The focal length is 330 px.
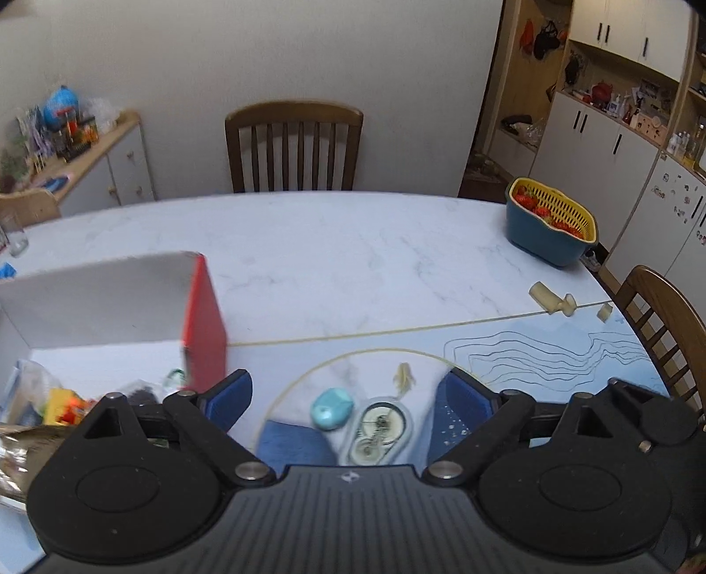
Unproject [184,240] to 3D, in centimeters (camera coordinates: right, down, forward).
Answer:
(-23.6, -7.6, 42.7)

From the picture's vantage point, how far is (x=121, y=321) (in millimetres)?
275

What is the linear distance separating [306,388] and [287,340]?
0.059 m

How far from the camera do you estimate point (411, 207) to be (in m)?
0.540

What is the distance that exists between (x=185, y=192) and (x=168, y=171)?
0.371ft

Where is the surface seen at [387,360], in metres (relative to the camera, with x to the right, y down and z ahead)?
(0.038, 0.066, 0.324)

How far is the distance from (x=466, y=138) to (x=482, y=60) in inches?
13.79

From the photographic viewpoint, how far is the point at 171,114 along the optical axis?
2.927ft

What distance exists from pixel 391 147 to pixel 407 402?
1114 millimetres

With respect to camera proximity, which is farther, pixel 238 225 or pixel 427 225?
pixel 427 225

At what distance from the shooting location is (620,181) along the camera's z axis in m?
1.429

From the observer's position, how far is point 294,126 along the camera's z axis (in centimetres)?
101.9

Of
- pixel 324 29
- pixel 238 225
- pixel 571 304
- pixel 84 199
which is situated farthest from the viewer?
pixel 324 29

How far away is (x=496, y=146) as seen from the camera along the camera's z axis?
2.642 meters

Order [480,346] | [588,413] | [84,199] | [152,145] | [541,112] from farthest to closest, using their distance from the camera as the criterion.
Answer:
[541,112] → [152,145] → [84,199] → [480,346] → [588,413]

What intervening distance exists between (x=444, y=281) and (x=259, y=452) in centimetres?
30.1

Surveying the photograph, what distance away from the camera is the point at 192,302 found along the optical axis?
210 millimetres

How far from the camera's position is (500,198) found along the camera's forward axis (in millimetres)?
2361

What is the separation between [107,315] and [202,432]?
0.281 metres

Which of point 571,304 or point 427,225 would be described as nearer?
point 571,304

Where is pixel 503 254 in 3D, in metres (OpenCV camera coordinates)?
(0.242, -0.062, 0.475)

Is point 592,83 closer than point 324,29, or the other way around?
point 324,29

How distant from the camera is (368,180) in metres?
1.266
